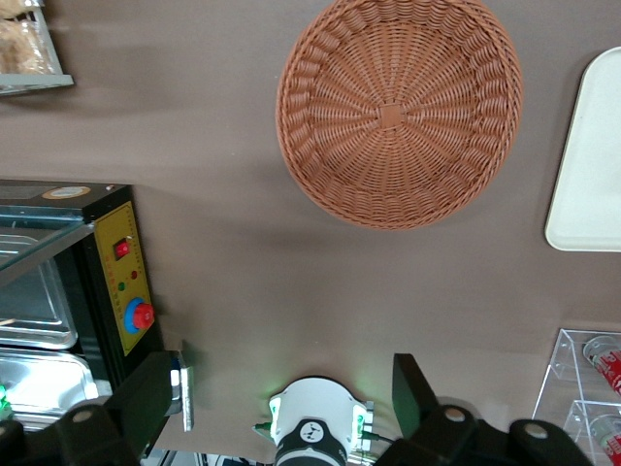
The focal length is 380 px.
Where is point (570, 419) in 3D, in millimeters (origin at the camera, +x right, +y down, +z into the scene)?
(467, 330, 680)

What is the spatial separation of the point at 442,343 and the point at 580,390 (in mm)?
246

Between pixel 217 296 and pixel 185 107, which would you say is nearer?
pixel 185 107

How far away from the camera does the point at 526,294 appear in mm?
593

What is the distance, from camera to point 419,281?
1.987 ft

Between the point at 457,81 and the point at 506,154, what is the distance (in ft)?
0.36

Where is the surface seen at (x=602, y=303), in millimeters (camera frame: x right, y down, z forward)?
(451, 102, 584)

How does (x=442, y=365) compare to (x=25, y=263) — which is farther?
(x=442, y=365)

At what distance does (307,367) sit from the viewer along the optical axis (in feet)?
2.32

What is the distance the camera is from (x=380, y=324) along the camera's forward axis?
0.65 m

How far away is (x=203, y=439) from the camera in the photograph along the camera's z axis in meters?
0.83

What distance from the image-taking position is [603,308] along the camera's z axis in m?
0.59

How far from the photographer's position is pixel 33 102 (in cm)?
55.8

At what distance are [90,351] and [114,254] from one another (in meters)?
0.16

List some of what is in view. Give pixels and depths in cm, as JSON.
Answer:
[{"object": "basket", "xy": [398, 111], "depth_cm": 49.0}, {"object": "tray", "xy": [587, 165], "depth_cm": 50.3}]

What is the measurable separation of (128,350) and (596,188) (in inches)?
28.93

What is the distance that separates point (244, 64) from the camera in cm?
50.3
